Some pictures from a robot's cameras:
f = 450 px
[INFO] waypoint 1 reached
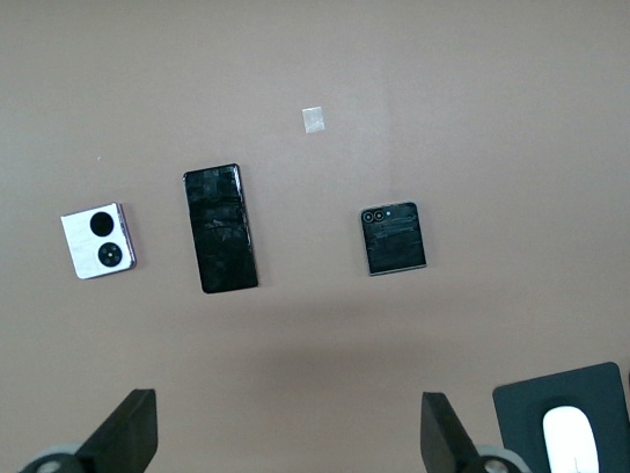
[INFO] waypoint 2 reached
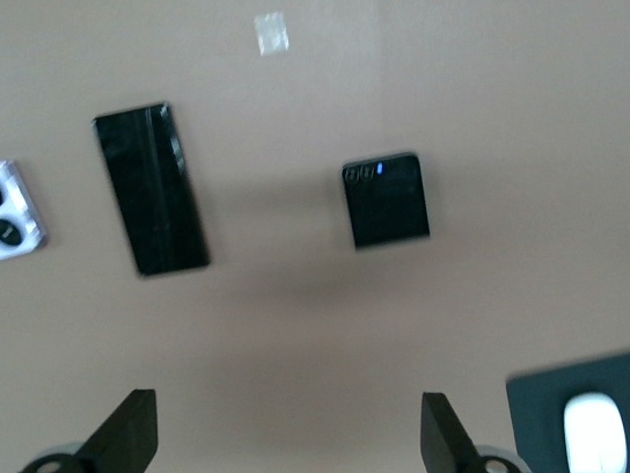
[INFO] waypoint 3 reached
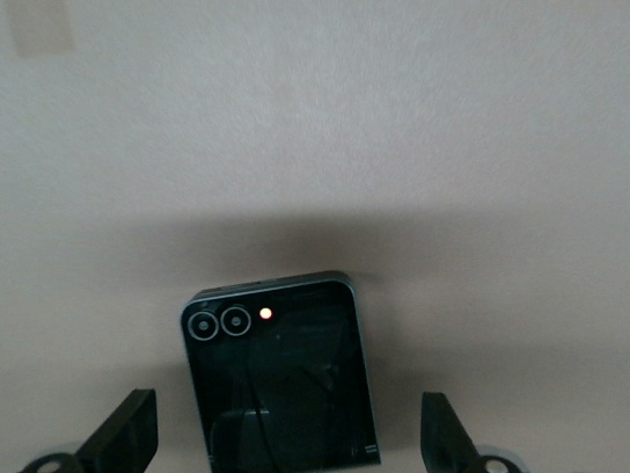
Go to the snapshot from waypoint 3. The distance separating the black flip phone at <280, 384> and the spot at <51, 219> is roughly 11.6 centimeters.
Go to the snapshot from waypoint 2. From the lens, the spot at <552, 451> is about 49.0 centimeters away.
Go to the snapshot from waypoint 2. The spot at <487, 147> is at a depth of 40.5 centimeters.
